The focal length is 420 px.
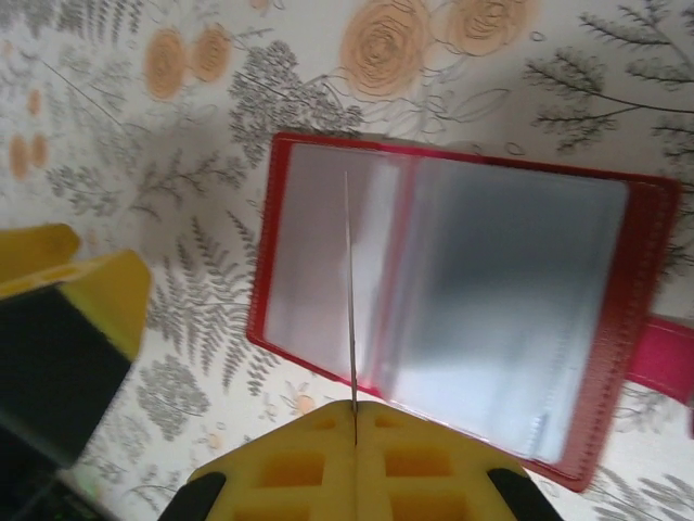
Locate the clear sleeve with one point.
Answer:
[510,294]

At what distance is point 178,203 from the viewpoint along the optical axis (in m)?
0.249

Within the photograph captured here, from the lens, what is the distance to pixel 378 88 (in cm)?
17.3

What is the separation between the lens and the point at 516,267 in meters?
0.149

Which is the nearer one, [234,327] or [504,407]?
[504,407]

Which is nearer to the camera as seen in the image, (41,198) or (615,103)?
(615,103)

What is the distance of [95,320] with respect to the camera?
0.129m

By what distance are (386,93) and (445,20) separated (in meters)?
0.034

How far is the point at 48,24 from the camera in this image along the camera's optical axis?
0.318m

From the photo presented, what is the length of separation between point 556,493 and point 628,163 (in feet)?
0.372

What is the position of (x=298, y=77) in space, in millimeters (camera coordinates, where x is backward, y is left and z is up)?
(-194, 24, 84)

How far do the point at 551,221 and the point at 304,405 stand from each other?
14.0cm

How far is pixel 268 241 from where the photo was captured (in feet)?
0.698

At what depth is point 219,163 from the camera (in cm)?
22.7

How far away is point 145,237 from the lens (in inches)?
10.63

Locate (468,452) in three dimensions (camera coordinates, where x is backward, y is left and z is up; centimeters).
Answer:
(-6.8, -1.9, -3.1)

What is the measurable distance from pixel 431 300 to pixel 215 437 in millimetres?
163
